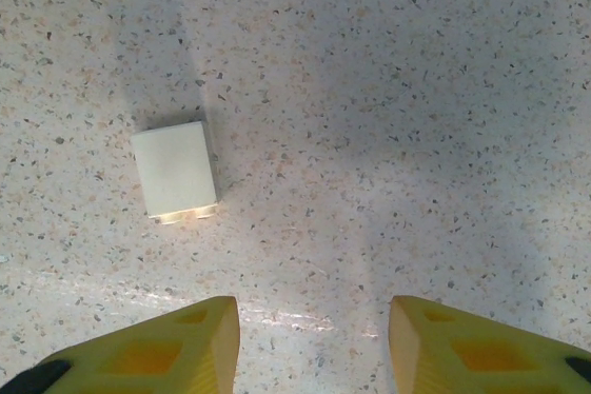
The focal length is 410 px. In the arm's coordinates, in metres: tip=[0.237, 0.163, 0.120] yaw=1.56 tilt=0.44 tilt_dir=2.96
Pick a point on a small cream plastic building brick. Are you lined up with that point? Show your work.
Small cream plastic building brick: pixel (172, 154)
Spot straight below the gripper: (294, 228)
Offset right in the image ≈ -0.054 m
Offset up in the image ≈ 0.036 m
Image right, in the arm's axes = (cos(yaw), sin(yaw)) = (cos(1.56), sin(1.56)) = (0.011, 1.000)
Image up, in the arm's axes = (-sin(yaw), cos(yaw)) = (-1.000, 0.011)
Move = offset right · image right + offset up · image up = -0.054 · (0.011, 1.000) + 0.036 · (-1.000, 0.011) = (-0.037, -0.054) m
Target = tip + move = (0.237, 0.163) + (-0.037, -0.054) = (0.200, 0.109) m
Distance to move = √((-0.037)² + (-0.054)²) = 0.065 m
Lined up (within 0.02 m)? 0.065 ≥ 0.02, so no
